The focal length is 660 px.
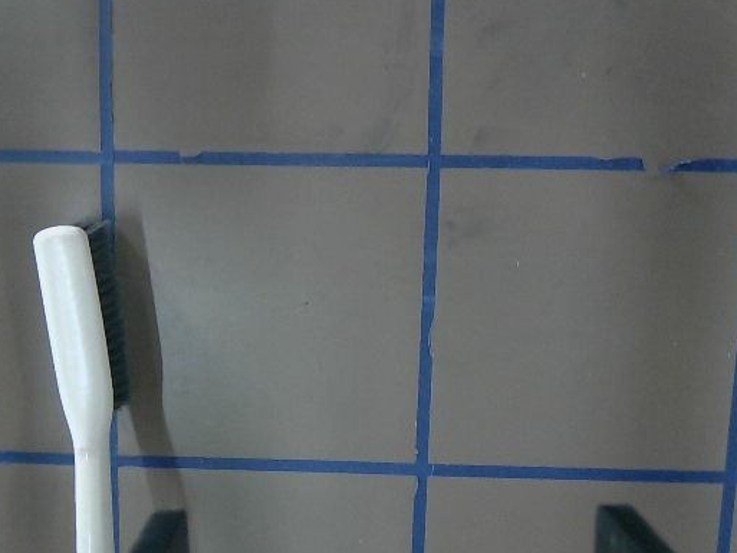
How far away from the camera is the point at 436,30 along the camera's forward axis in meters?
0.48

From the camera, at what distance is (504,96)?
1.595 feet

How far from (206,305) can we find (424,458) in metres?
0.21

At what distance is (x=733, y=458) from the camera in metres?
0.52

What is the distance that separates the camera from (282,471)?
518mm

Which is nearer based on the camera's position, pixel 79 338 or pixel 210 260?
pixel 79 338

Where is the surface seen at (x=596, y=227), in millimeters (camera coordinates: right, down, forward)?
(169, -36, 497)

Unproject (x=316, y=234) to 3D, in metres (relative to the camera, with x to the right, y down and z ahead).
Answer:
(-0.039, -0.031, 0.497)

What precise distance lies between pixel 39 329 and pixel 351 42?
322mm

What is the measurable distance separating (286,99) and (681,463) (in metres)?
0.41

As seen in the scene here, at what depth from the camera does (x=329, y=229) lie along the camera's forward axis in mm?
497

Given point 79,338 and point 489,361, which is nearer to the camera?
point 79,338

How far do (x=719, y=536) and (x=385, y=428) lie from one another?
27.4 cm

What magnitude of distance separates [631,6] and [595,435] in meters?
0.32

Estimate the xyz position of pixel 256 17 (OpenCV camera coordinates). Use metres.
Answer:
(-0.081, -0.187, 0.478)

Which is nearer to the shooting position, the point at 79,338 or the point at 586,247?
the point at 79,338

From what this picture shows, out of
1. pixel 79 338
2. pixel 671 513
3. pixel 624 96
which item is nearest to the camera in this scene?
pixel 79 338

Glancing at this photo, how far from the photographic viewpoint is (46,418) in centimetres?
51.3

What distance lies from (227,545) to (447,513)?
0.578 ft

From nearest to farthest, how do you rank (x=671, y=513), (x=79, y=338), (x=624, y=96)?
(x=79, y=338) < (x=624, y=96) < (x=671, y=513)

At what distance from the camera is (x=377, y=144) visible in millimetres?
490

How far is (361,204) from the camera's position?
0.49m

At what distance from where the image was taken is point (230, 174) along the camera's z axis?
0.49m
